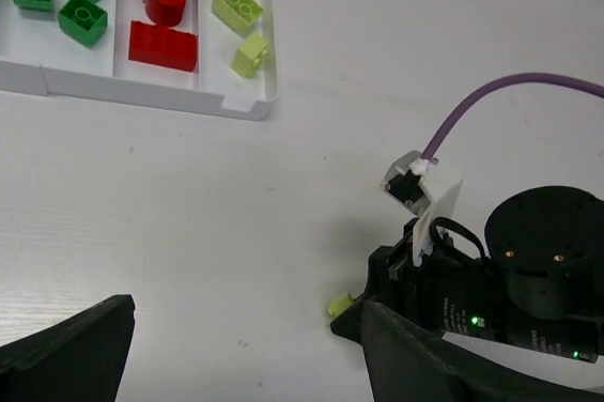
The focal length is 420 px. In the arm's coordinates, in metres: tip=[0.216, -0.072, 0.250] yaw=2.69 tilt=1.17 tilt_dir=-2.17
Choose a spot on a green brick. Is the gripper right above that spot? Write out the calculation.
Green brick: pixel (238, 15)
Where the gripper would land: (165, 345)
Error right in the image ≈ 0.048 m
Error up in the image ≈ 0.343 m
Image right, in the arm's axes = (cos(yaw), sin(yaw)) = (cos(2.69), sin(2.69)) = (-0.900, 0.436)
Image up, in the arm's axes = (-sin(yaw), cos(yaw)) = (-0.436, -0.900)
Move = error right × image right + error up × image up = 0.048 × (-0.900, 0.436) + 0.343 × (-0.436, -0.900) = (-0.193, -0.288) m
Goal = tip + move = (0.216, -0.072) + (-0.193, -0.288) = (0.023, -0.360) m
Distance to move = √((-0.193)² + (-0.288)²) = 0.347 m
Lined up (within 0.02 m)? 0.347 ≥ 0.02, so no
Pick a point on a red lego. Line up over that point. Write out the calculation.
Red lego: pixel (158, 45)
Where the gripper would land: (165, 345)
Error right in the image ≈ -0.031 m
Error up in the image ≈ 0.282 m
Image right, in the arm's axes = (cos(yaw), sin(yaw)) = (cos(2.69), sin(2.69)) = (-0.900, 0.436)
Image up, in the arm's axes = (-sin(yaw), cos(yaw)) = (-0.436, -0.900)
Move = error right × image right + error up × image up = -0.031 × (-0.900, 0.436) + 0.282 × (-0.436, -0.900) = (-0.095, -0.267) m
Goal = tip + move = (0.216, -0.072) + (-0.095, -0.267) = (0.121, -0.339) m
Distance to move = √((-0.095)² + (-0.267)²) = 0.283 m
Lined up to begin with (within 0.02 m)? 0.283 ≥ 0.02, so no
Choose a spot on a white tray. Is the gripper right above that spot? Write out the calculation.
White tray: pixel (13, 48)
Where the gripper would land: (165, 345)
Error right in the image ≈ -0.156 m
Error up in the image ≈ 0.258 m
Image right, in the arm's axes = (cos(yaw), sin(yaw)) = (cos(2.69), sin(2.69)) = (-0.900, 0.436)
Image up, in the arm's axes = (-sin(yaw), cos(yaw)) = (-0.436, -0.900)
Move = error right × image right + error up × image up = -0.156 × (-0.900, 0.436) + 0.258 × (-0.436, -0.900) = (0.028, -0.300) m
Goal = tip + move = (0.216, -0.072) + (0.028, -0.300) = (0.244, -0.372) m
Distance to move = √(0.028² + (-0.300)²) = 0.301 m
Lined up (within 0.02 m)? 0.301 ≥ 0.02, so no
